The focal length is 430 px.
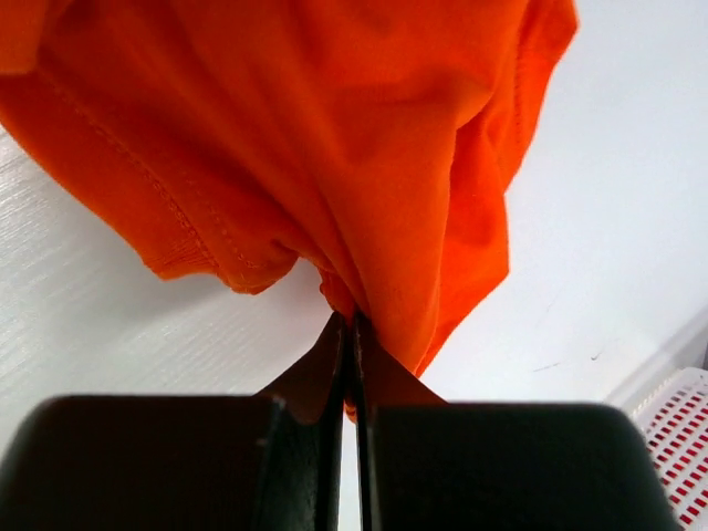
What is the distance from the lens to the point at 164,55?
0.382 feet

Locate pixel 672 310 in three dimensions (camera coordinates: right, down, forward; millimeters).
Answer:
(301, 43, 407)

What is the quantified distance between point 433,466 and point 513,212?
0.218m

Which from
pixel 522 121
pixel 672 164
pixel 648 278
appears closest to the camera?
pixel 522 121

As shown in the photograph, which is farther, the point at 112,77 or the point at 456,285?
the point at 456,285

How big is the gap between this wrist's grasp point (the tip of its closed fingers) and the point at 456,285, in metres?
0.067

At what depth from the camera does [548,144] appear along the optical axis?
0.222m

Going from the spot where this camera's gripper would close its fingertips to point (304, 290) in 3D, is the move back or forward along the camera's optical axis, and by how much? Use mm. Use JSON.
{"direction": "forward", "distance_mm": 29}

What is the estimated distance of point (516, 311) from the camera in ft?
0.875

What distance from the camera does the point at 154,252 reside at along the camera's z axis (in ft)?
0.419

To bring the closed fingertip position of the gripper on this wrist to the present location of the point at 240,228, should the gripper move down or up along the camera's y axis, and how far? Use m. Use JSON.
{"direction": "up", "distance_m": 0.029}

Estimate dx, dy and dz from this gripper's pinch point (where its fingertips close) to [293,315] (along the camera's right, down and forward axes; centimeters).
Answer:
(-2.3, 0.3, 3.1)

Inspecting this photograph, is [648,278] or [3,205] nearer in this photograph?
[3,205]

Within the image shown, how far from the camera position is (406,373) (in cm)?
9.0

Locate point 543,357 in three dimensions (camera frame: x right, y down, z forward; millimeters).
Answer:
(135, 66, 309)

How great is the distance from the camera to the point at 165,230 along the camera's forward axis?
0.128 metres

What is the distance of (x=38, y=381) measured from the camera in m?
0.138

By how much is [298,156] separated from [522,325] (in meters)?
0.203

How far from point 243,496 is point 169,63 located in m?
0.121

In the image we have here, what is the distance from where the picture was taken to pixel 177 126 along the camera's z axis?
0.408ft

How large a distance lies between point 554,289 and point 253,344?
0.657 ft

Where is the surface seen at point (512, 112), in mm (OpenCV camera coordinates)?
(69, -67, 189)

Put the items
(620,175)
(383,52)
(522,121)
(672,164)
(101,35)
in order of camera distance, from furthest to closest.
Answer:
(672,164)
(620,175)
(522,121)
(383,52)
(101,35)

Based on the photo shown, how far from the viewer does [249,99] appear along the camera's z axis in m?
0.126

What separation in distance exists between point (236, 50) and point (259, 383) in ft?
0.421

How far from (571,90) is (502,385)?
187 mm

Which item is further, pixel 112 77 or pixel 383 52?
pixel 383 52
